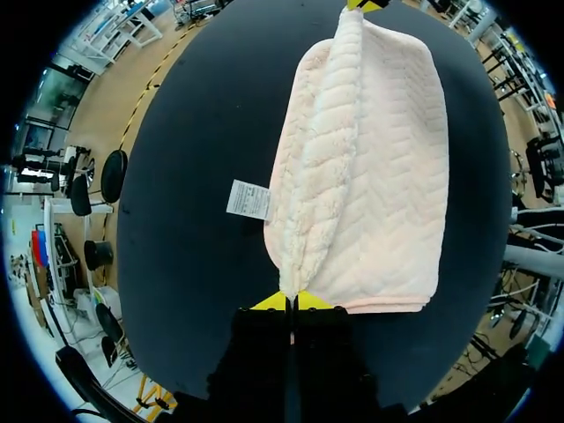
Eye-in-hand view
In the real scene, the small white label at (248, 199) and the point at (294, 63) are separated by 19.2 centimetres, point to point.
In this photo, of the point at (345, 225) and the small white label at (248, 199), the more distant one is the small white label at (248, 199).
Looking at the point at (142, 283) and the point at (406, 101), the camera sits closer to the point at (406, 101).
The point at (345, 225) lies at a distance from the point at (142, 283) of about 28.4 centimetres.
